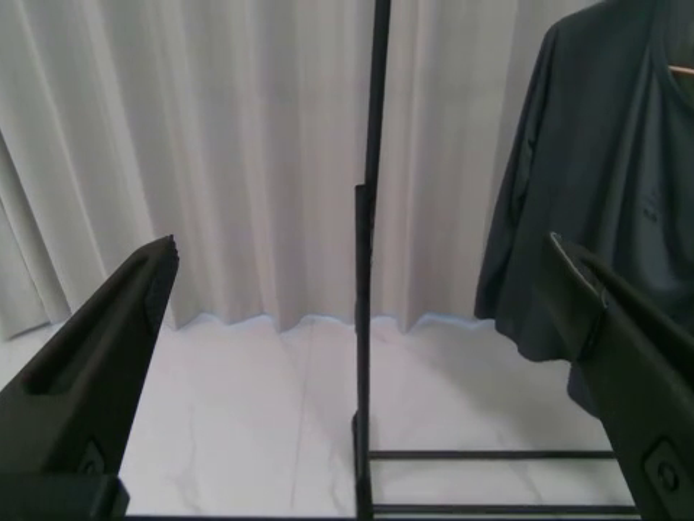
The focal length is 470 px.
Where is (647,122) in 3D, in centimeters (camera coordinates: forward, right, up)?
(70.8, 43.7, 20.2)

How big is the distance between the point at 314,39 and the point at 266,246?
629mm

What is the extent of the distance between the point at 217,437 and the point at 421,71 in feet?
3.645

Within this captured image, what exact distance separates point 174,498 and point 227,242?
29.84 inches

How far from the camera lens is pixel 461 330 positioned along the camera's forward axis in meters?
1.617

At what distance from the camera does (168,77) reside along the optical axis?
4.150 feet

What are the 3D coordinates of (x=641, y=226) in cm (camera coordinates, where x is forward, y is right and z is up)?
(75.0, 45.4, 5.2)

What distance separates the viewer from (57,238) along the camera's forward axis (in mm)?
1436

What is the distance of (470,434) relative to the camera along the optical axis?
124.8cm

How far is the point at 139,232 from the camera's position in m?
1.470

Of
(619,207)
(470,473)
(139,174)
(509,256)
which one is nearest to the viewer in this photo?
(619,207)

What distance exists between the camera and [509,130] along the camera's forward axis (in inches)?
52.42

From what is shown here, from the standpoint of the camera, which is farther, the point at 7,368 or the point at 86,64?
the point at 7,368

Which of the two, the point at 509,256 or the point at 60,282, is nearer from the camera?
the point at 509,256

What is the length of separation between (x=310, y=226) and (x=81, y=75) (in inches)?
30.64

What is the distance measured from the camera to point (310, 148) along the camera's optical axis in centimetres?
138.2

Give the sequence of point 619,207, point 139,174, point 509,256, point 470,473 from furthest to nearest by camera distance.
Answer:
point 139,174 > point 470,473 > point 509,256 > point 619,207

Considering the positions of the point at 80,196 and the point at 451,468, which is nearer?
the point at 451,468

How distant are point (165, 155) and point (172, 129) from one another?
8.3 cm

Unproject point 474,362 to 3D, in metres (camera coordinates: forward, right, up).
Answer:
(1.486, 0.396, -0.320)

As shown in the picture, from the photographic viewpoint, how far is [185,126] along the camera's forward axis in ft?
4.359

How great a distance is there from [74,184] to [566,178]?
1308 millimetres

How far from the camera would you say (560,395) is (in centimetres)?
135.7
